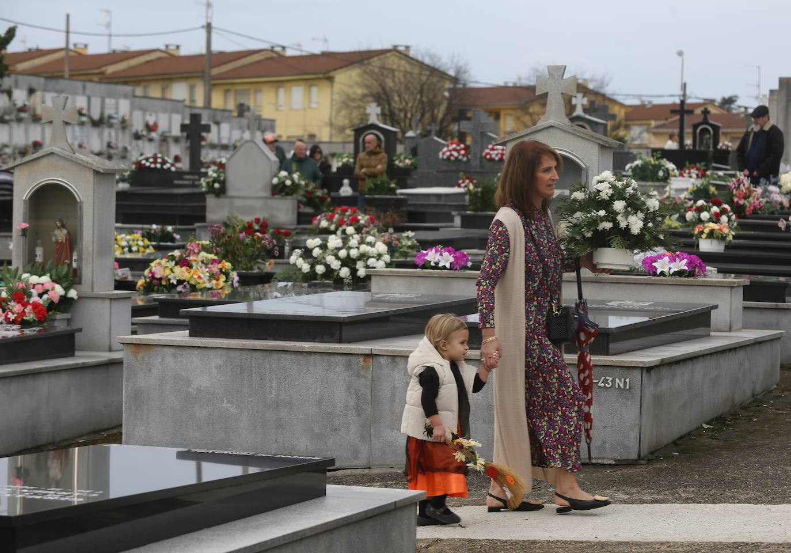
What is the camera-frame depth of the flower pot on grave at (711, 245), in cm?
1407.0
